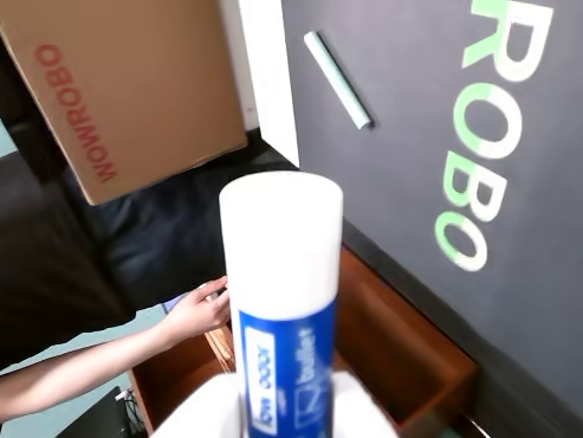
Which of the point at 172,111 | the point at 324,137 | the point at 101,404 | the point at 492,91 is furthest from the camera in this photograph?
the point at 101,404

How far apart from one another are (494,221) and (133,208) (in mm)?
550

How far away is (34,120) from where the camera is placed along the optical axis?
1.414ft

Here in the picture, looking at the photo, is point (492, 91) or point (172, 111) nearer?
point (492, 91)

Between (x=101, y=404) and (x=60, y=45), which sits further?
(x=101, y=404)

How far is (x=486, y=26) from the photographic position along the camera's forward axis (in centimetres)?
17.7

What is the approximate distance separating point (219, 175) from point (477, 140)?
53.1 cm

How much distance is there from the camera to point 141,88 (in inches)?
17.42

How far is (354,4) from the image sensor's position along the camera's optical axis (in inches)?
9.49

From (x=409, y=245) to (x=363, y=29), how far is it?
15.0cm

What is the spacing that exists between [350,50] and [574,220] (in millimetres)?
162

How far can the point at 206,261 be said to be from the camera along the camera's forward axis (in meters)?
0.711

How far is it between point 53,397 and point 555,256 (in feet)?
2.226

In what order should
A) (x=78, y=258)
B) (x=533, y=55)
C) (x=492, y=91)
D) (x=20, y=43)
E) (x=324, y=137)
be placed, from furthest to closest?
(x=78, y=258) → (x=20, y=43) → (x=324, y=137) → (x=492, y=91) → (x=533, y=55)

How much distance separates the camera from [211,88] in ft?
1.584

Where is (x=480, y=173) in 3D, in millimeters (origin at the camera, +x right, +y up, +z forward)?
(100, 24, 214)

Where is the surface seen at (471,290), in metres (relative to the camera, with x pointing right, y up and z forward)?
(0.114, -0.045, 0.260)

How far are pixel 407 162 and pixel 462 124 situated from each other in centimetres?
5.4

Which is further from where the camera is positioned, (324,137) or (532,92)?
(324,137)

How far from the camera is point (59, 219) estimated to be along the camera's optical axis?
23.99 inches

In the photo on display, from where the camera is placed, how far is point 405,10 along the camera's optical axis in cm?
21.1

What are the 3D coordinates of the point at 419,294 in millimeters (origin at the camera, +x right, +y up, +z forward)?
(99, -58, 318)

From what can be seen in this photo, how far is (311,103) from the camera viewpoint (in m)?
0.330
